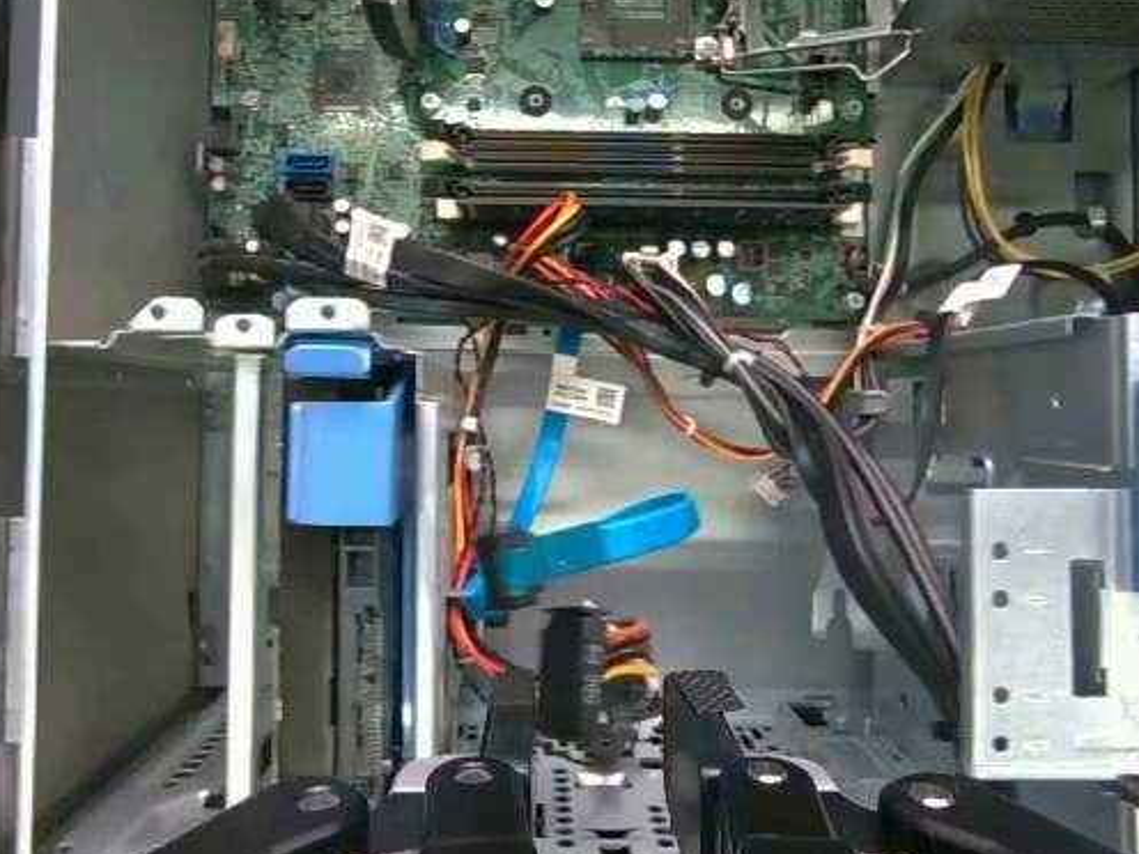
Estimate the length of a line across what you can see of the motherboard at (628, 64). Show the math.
True size ≈ 23.4 cm
Endpoints: (217, 64), (862, 64)
Apparent size = 862 − 217 = 645 px
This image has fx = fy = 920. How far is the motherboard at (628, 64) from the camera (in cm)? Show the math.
Depth = focal length × true size ÷ apparent size = 920 × 23.4 ÷ 645 = 33.4 cm
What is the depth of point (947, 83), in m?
0.35
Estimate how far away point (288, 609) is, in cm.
19.5
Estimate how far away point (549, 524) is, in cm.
34.4
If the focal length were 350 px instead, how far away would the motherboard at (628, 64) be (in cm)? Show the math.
Depth = focal length × true size ÷ apparent size = 350 × 23.4 ÷ 645 = 12.7 cm
